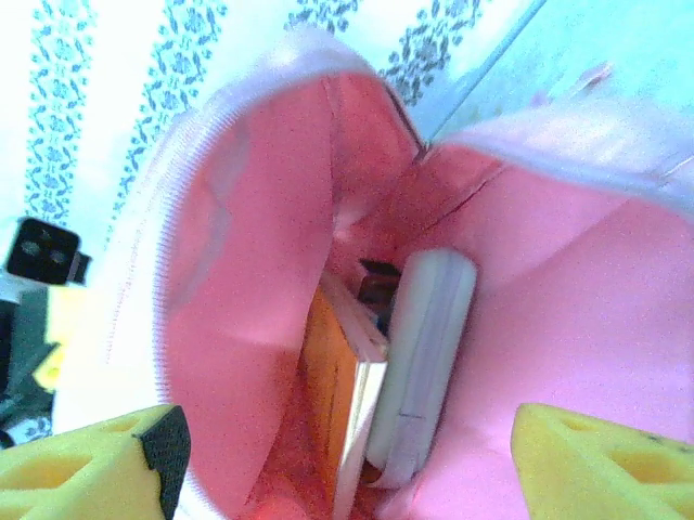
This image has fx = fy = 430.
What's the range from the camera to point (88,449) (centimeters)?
7.2
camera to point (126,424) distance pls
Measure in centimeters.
8.2
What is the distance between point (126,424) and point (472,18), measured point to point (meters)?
0.577
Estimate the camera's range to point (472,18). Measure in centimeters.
51.3
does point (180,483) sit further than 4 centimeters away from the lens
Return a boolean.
True
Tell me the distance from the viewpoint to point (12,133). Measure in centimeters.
63.4
